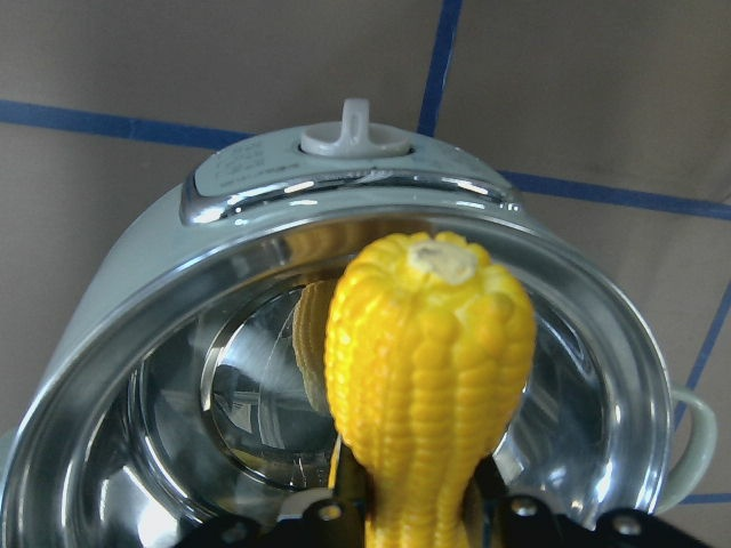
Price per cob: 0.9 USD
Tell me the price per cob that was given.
0.9 USD per cob

Is it more than 0.07 metres from the camera to the surface at [183, 244]? Yes or no?
Yes

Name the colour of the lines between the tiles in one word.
Blue

Depth to the pot at [137, 331], please.
Around 0.153 metres

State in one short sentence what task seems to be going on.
The gripper seems to be putting corn into the pot or taking it out.

What's the camera depth reading for the surface at [438, 467]?
Around 0.127 metres

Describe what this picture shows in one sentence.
A gripper holds a yellow corn cob above a shiny metal-lined pot with a pale body and a knob, standing on a tiled surface with blue lines.

